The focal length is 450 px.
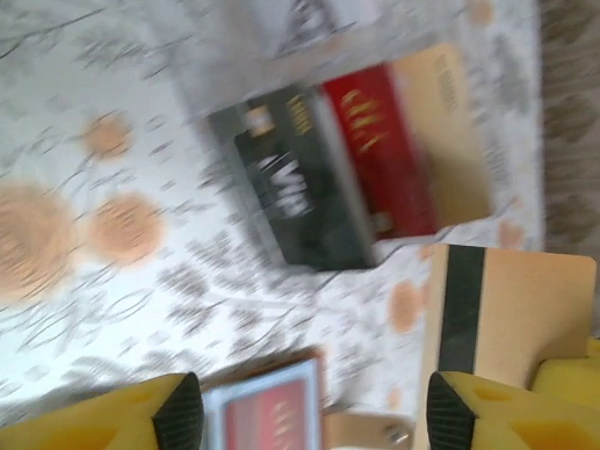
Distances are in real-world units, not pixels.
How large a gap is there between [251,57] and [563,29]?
1.963ft

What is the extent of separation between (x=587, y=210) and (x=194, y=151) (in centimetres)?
59.7

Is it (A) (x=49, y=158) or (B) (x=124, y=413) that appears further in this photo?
(A) (x=49, y=158)

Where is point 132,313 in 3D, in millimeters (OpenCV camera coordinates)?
(-70, 37, 188)

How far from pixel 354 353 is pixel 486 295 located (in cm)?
15.8

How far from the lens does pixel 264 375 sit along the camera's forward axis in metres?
0.230

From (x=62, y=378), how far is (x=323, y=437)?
15.2 centimetres

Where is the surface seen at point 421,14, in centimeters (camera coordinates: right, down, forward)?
(10.0, -17.4, 37.0)

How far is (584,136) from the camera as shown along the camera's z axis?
24.23 inches

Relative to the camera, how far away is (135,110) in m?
0.191

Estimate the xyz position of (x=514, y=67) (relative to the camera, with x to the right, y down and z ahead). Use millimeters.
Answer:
(253, -185, 527)

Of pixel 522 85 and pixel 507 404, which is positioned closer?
pixel 507 404

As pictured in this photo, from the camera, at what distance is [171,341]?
7.91 inches

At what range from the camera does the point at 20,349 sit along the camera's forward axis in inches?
6.23

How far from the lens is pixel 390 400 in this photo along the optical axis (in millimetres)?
324

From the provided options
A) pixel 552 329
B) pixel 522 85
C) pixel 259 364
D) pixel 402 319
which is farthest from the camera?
pixel 522 85

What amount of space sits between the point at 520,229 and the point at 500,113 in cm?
14.0

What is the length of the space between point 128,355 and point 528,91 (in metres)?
0.564

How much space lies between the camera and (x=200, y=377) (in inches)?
8.30

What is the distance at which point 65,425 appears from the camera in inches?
2.75

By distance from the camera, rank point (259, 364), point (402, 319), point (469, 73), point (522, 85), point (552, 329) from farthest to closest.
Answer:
point (522, 85), point (469, 73), point (402, 319), point (259, 364), point (552, 329)

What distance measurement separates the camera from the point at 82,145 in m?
0.176

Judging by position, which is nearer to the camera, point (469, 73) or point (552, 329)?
point (552, 329)
